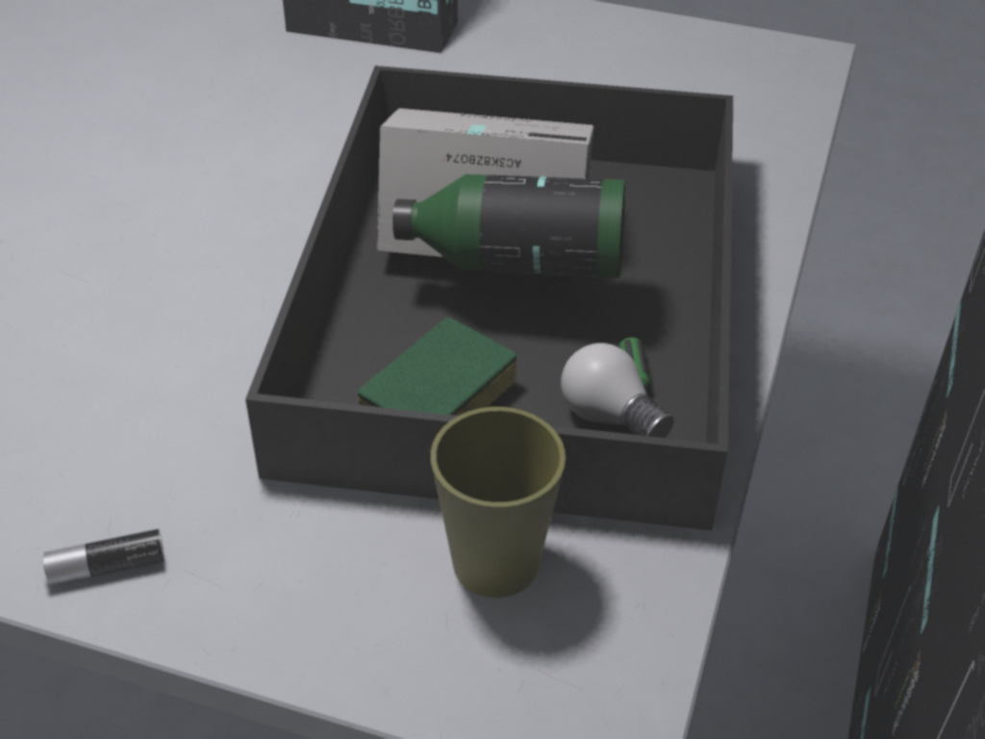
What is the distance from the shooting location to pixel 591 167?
1131 mm

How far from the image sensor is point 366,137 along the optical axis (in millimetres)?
1082

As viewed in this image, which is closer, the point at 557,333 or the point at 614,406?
the point at 614,406

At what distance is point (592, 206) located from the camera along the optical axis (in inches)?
35.84

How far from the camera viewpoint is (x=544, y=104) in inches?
43.60

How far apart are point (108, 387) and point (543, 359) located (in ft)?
1.024

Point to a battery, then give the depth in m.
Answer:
[103, 556], 0.807 m

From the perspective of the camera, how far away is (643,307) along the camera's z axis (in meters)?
1.001

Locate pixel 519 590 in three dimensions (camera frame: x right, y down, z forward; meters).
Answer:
(0.017, 0.136, 0.811)

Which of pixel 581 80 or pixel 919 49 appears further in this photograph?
pixel 919 49

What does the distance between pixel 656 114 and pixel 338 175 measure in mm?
281

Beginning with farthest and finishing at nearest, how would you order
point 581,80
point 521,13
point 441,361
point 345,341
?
1. point 521,13
2. point 581,80
3. point 345,341
4. point 441,361

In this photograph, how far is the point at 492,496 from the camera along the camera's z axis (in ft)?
2.713

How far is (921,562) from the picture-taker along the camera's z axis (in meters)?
1.279

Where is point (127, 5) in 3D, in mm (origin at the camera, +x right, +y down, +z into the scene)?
(-368, -367, 1330)

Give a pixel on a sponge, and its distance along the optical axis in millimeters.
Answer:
[443, 373], 901 millimeters

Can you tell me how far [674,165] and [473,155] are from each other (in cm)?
23.4

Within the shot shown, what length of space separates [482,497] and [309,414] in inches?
4.74

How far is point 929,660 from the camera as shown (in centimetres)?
108.2
